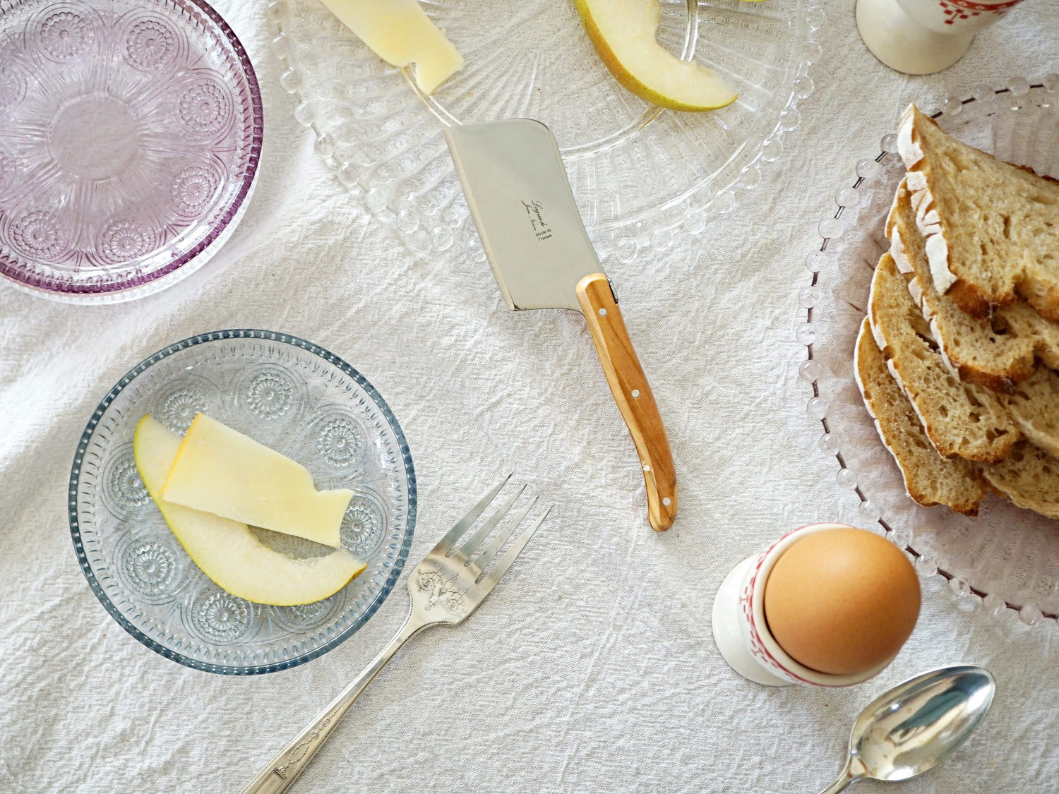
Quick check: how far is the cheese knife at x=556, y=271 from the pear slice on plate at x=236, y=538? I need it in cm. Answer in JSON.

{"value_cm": 14.6}

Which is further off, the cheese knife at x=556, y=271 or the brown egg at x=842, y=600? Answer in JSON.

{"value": "cheese knife"}

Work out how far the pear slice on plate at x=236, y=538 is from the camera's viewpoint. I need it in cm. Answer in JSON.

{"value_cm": 41.3}

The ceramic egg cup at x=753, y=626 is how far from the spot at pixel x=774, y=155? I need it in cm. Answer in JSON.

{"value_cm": 17.2}

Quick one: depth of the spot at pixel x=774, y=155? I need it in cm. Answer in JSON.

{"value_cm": 44.4}

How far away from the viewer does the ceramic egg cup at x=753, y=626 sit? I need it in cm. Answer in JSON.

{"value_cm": 39.3}

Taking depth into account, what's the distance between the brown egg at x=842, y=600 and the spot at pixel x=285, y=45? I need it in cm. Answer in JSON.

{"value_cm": 27.0}

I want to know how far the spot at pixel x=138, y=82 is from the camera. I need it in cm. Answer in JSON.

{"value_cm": 44.2}

